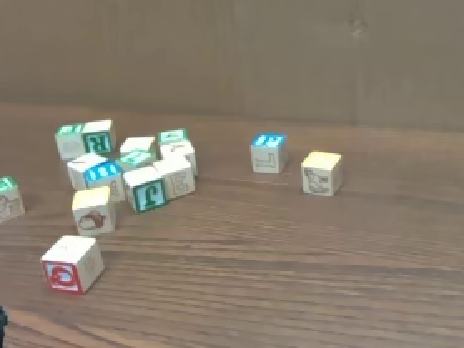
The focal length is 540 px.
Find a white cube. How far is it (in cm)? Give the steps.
Location: (321, 165)
Opposite edges: (321, 152), (321, 195)
Apparent size = 195 - 152 = 43 px
True size ≈ 4.0 cm
Distance from the camera = focal length · true size / apparent size = 540 · 4.0 / 43 = 50.2 cm
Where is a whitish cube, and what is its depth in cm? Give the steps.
Location: (93, 203)
Opposite edges: (89, 190), (97, 233)
Apparent size = √((97 - 89)² + (233 - 190)²) = 44 px
True size ≈ 3.8 cm
Distance from the camera = focal length · true size / apparent size = 540 · 3.8 / 44 = 46.6 cm
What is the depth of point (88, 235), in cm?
47.0
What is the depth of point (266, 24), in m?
0.639
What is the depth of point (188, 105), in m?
0.732
